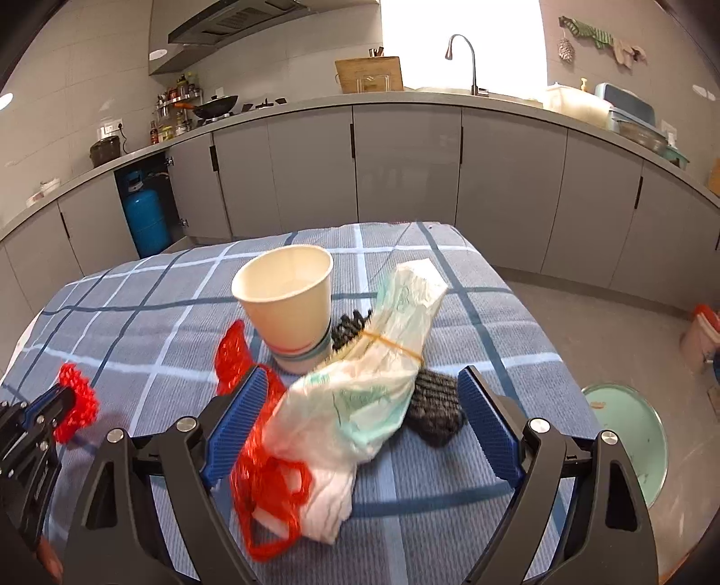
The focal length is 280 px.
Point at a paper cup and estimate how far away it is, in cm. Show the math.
Location: (266, 285)
Edge pixels: (266, 252), (329, 347)
Span in the image = √((329 − 266)² + (347 − 252)²) = 114 px
Real span ≈ 8.9 cm
Distance = focal length × real span / span in the image = 280 × 8.9 / 114 = 21.9 cm
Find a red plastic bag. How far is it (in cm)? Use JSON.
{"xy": [258, 474], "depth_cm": 11.9}
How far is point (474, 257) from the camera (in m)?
0.358
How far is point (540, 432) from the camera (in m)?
0.063
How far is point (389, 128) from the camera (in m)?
0.934
